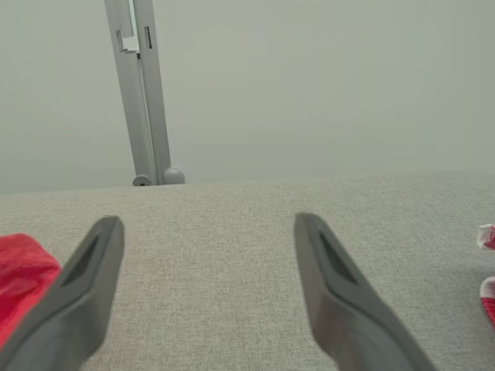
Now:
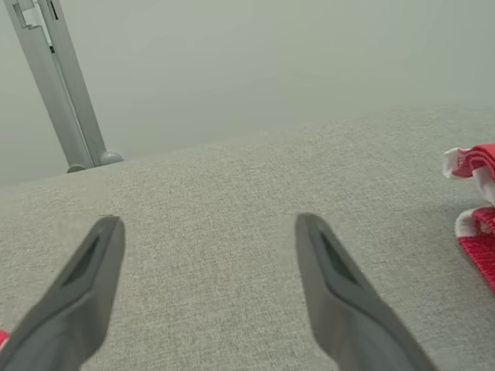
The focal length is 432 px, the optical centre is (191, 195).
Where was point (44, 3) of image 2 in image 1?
[142, 33]
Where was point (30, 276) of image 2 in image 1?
[125, 269]
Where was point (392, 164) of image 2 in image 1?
[434, 226]
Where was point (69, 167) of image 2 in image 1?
[137, 176]
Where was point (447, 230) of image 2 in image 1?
[473, 290]
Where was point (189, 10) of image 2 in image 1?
[267, 55]
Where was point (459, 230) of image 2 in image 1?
[483, 292]
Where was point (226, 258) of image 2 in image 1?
[287, 282]
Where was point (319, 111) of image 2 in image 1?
[372, 161]
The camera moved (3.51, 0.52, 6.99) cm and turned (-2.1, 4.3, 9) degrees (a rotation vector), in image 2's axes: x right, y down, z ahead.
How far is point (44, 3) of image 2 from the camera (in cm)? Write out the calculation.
Match in image 1: (142, 33)
Lens distortion: small
Without the rotation = (142, 33) rotated by (2.1, -4.3, -9) degrees = (81, 25)
Disparity in x = 81 − 44 = 37 px
Pixels from centre = 81 − 191 = -110 px
Depth = (focal length × move right − pixels from centre × move ahead) / disparity = (432 × 3.51 − (-110) × 6.99) / 37 = (1516.32 − (-768.9)) / 37 = 2285.22 / 37 = 61.8 cm
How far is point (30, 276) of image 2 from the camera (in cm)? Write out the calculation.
Match in image 1: (125, 269)
Lens distortion: small
Without the rotation = (125, 269) rotated by (2.1, -4.3, -9) degrees = (103, 266)
Disparity in x = 103 − 30 = 73 px
Pixels from centre = 103 − 191 = -88 px
Depth = (focal length × move right − pixels from centre × move ahead) / disparity = (432 × 3.51 − (-88) × 6.99) / 73 = (1516.32 − (-615.12)) / 73 = 2131.44 / 73 = 29.2 cm
